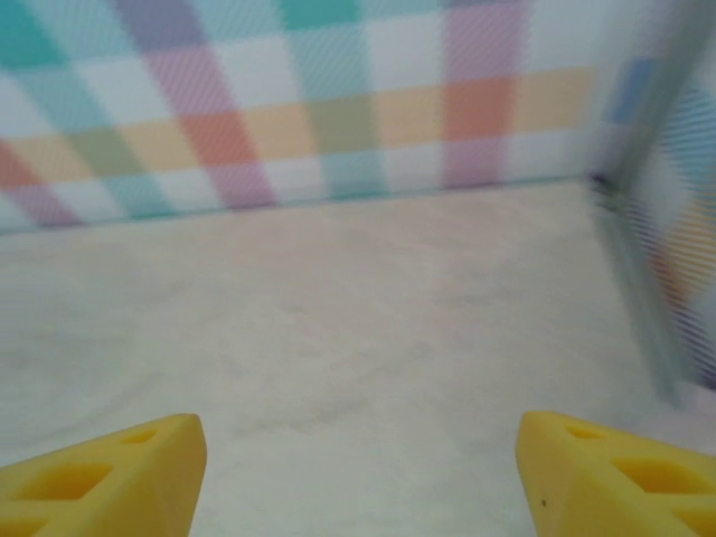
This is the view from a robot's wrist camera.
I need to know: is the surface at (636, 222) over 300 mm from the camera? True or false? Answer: true
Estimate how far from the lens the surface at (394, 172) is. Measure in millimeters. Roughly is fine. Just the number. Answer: 651
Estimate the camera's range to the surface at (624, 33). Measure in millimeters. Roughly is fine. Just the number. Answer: 478
